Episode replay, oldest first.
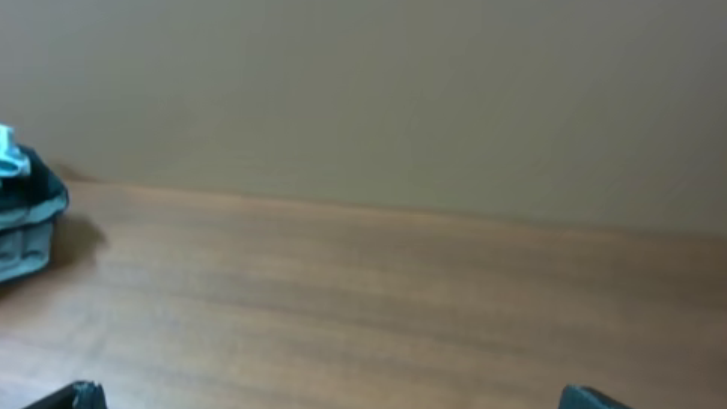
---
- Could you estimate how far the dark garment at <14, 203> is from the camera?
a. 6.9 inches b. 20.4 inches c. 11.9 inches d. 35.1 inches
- b
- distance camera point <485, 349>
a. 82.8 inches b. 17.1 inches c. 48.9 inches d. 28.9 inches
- b
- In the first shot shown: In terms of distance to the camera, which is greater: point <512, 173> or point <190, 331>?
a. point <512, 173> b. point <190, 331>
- a
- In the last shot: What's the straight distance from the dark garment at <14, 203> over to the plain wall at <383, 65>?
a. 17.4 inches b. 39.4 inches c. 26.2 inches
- a
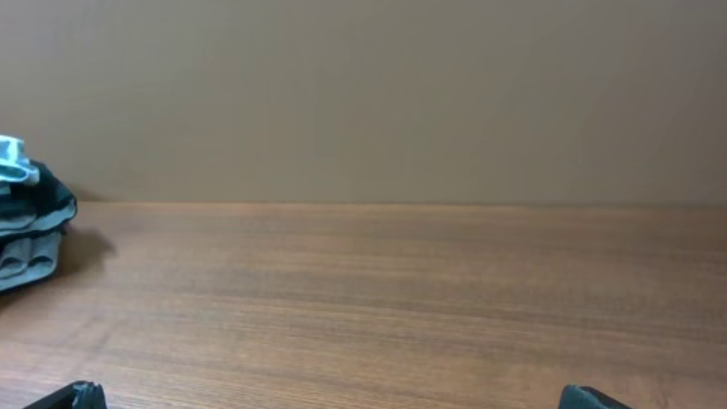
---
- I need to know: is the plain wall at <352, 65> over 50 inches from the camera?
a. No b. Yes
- a
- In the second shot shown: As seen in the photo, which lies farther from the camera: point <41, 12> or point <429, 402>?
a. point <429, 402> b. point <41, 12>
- b
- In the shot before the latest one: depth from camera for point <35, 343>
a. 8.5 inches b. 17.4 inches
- b
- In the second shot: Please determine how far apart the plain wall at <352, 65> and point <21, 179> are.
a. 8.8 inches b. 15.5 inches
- b
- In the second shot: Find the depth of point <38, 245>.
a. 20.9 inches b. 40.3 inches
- a
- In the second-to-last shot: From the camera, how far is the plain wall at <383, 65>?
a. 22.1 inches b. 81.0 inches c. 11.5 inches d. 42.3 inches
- a
